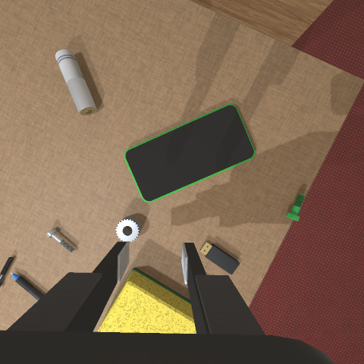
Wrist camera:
(1) pointing line of jaws within 5 centimeters of the phone at (190, 153)
(yes/no)
Solution: No
(2) Would moving the gripper 9 centimeters in its pointing direction leave it still before the gear at (125, 231)? (yes/no)
Solution: No
(3) Suppose you drive the end effector forward by 16 centimeters. Would you still come up short of the plug at (220, 257)? (yes/no)
Solution: No
(4) If I want the fingers aimed exactly at the battery at (76, 81), how do I shift them without going forward?
Solution: Left by 9.3 centimeters, up by 17.4 centimeters
